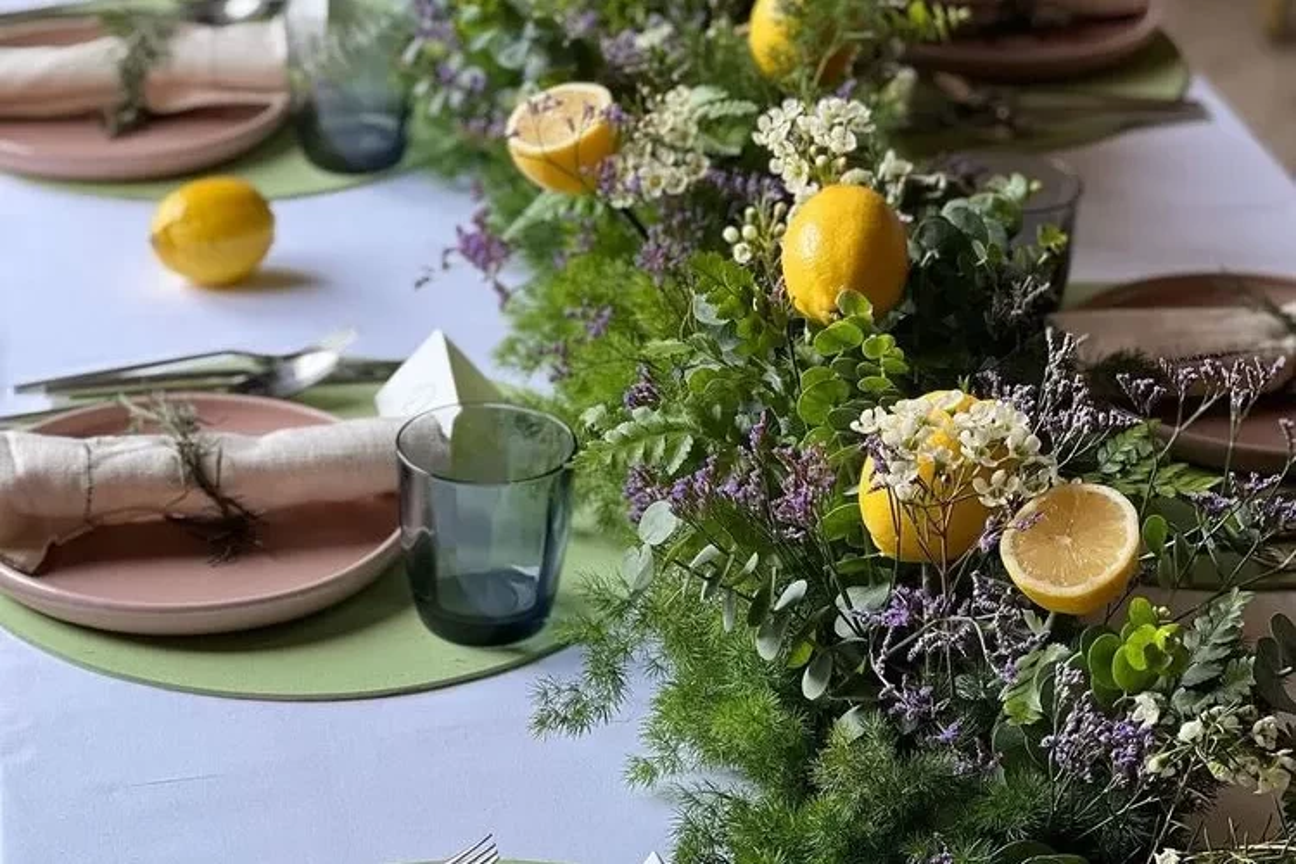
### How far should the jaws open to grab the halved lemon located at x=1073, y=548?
0.05 m.

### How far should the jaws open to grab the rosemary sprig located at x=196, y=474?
0.04 m.

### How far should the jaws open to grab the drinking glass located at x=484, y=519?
0.07 m.

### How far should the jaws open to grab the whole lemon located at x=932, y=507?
0.07 m.

